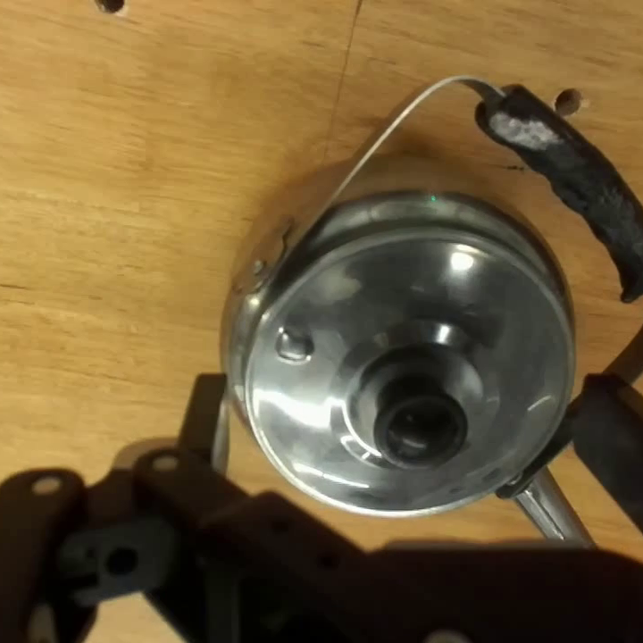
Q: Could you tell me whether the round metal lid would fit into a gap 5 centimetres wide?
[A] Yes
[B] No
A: B
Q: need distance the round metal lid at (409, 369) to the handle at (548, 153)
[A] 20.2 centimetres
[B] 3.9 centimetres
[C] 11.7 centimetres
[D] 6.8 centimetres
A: D
